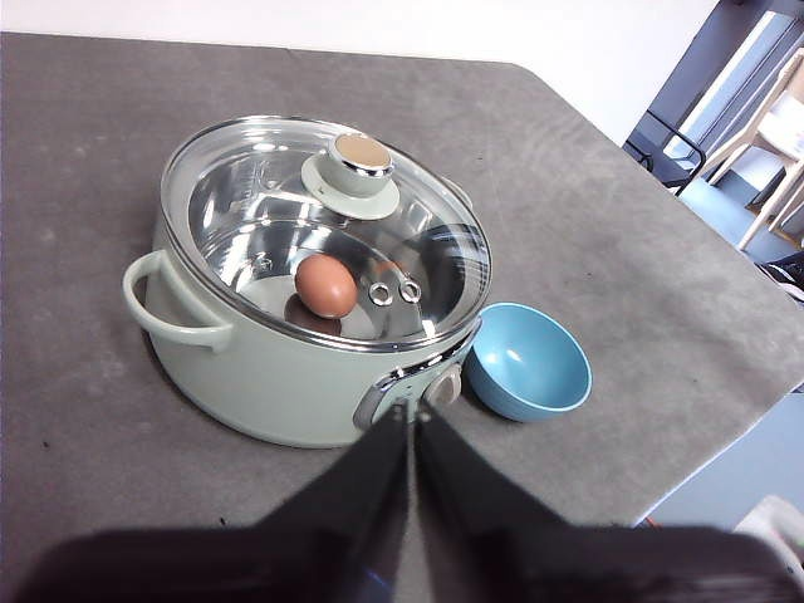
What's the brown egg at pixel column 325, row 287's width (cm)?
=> 5.4
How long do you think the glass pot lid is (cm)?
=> 23.6
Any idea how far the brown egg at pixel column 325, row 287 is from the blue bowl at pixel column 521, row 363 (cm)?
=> 22.1
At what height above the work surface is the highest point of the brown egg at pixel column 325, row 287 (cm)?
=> 8.7
